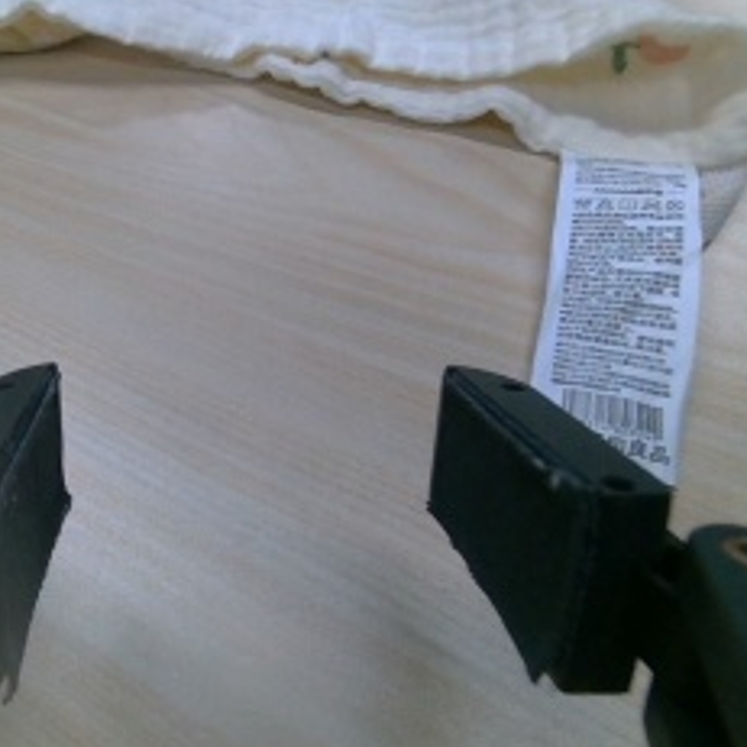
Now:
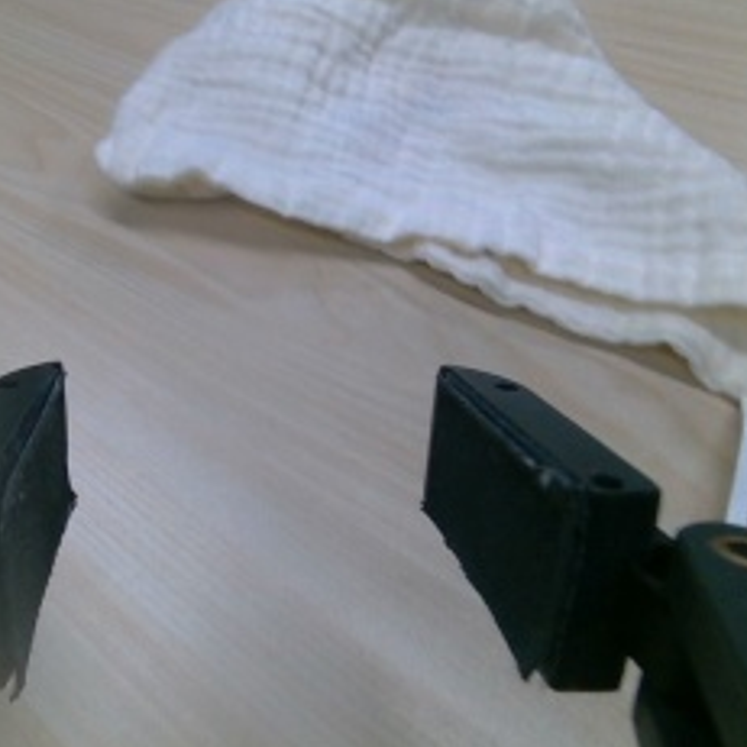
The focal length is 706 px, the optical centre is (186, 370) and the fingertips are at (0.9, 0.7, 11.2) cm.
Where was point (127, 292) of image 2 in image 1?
out of view
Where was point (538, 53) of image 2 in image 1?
out of view
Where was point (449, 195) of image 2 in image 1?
[286, 14]
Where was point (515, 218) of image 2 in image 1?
[349, 25]
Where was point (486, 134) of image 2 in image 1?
out of view
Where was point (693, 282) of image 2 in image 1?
[511, 53]
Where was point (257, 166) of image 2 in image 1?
[94, 0]
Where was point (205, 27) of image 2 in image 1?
out of view
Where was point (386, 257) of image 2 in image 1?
[230, 77]
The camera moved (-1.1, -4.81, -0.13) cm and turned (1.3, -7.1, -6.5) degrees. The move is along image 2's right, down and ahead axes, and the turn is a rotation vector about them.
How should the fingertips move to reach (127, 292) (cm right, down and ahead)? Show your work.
Match in image 1: out of view, so can't triangulate
Estimated depth: about 22.6 cm
Right of the camera = (x - centre x) * depth / focal length = (127 - 186) * 22.6 / 706 = -1.9 cm
Down from the camera = (y - centre y) * depth / focal length = (292 - 370) * 22.6 / 706 = -2.5 cm
From the fingertips = (right, down, depth) - fingertips = (-1.9, -2.5, 22.6) - (0.9, 0.7, 11.2) = (-2.8, -3.2, 11.4) cm
If I closed now, would that point be between the fingertips? no
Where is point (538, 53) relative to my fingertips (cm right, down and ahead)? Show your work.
Match in image 1: out of view, so can't triangulate
Estimated depth: about 23.9 cm
Right of the camera: about 12.1 cm
Down from the camera: about -10.9 cm
From the fingertips = (right, down, depth) - fingertips = (12.1, -10.9, 23.9) - (0.9, 0.7, 11.2) = (11.2, -11.6, 12.7) cm
If I closed now, would that point be between the fingertips? no
